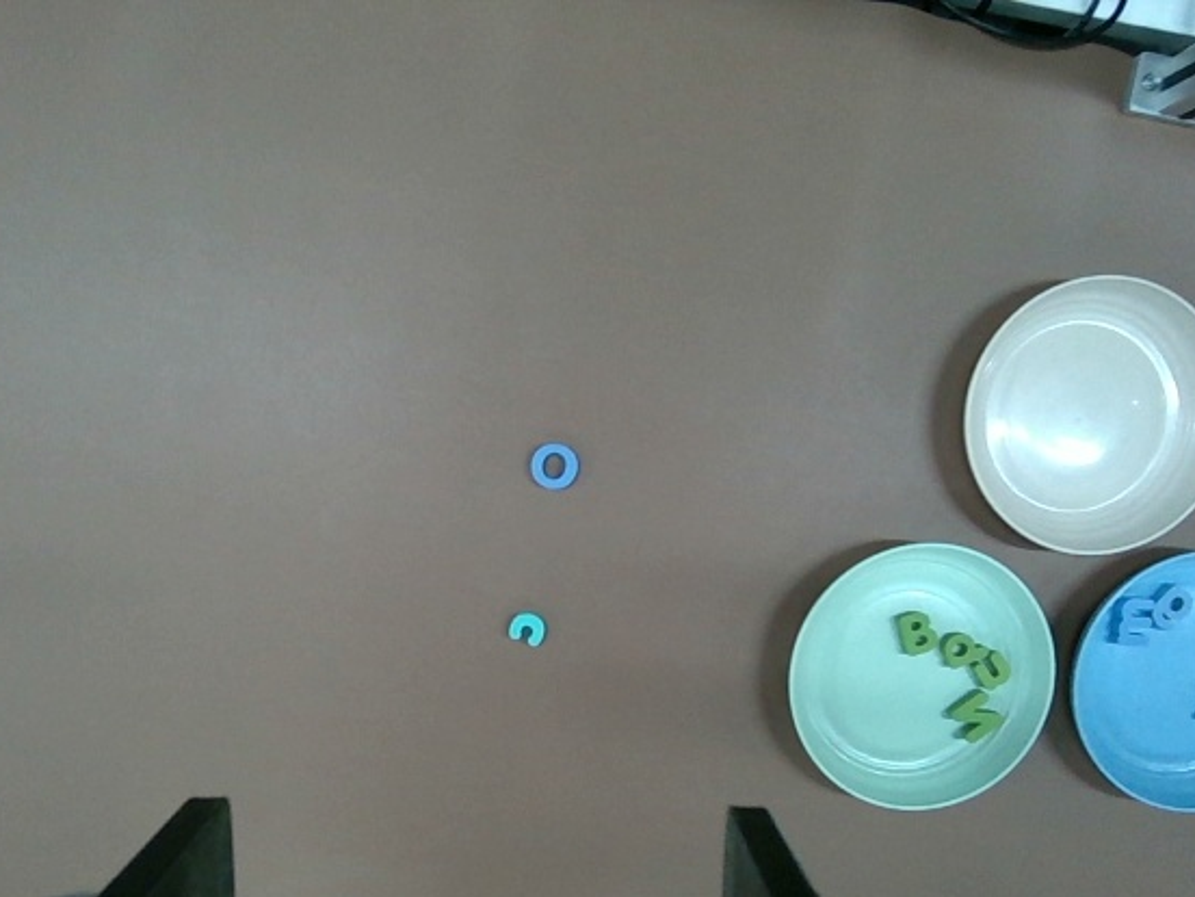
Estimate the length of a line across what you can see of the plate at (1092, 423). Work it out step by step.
True size ≈ 19.6 cm
Edge pixels: (1092, 278), (1092, 553)
Size in pixels = 553 - 278 = 275 px
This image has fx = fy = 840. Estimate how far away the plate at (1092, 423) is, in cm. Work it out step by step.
Depth = focal length × true size / size in pixels = 840 × 19.6 / 275 = 59.9 cm
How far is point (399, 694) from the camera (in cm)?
61.5
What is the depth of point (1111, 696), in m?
0.63
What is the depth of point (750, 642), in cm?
62.3
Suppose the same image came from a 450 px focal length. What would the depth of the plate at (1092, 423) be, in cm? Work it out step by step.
Depth = focal length × true size / size in pixels = 450 × 19.6 / 275 = 32.1 cm
